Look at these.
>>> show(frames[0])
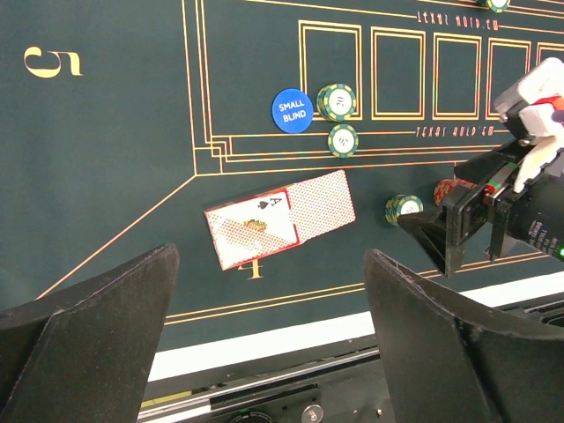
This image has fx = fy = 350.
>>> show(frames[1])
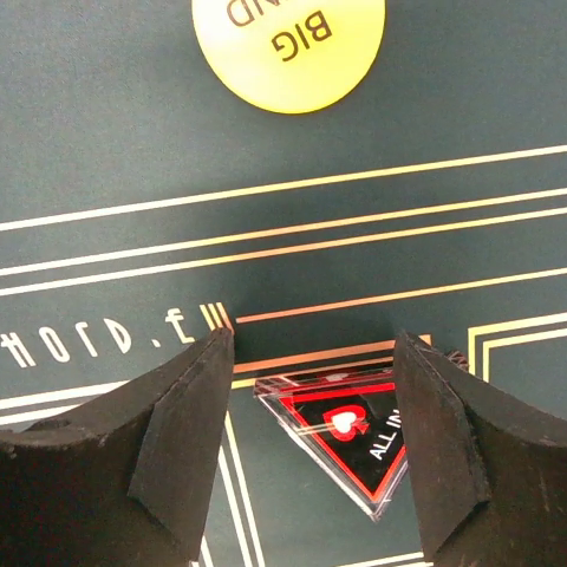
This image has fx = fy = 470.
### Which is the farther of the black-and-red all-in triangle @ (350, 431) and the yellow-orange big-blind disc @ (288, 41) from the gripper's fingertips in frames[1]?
yellow-orange big-blind disc

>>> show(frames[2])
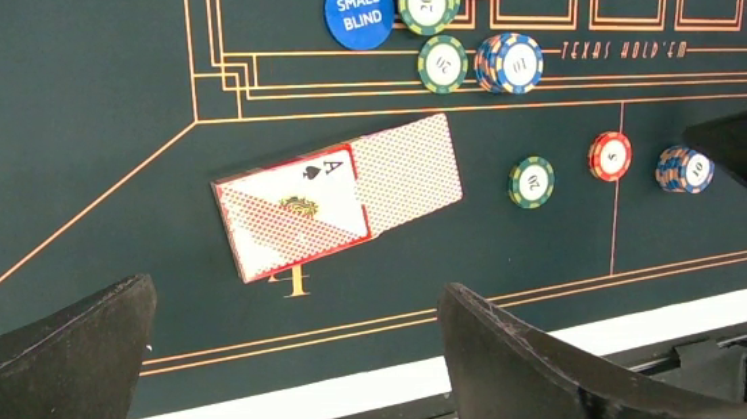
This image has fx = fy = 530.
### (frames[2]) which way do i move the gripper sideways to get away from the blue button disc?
left

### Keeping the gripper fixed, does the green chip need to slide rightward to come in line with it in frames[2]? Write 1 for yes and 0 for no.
0

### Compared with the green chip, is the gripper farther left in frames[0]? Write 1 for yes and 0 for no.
1

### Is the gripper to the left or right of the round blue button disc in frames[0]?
left

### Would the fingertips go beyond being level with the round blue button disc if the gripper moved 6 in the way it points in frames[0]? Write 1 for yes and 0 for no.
0

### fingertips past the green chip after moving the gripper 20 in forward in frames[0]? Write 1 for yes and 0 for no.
1

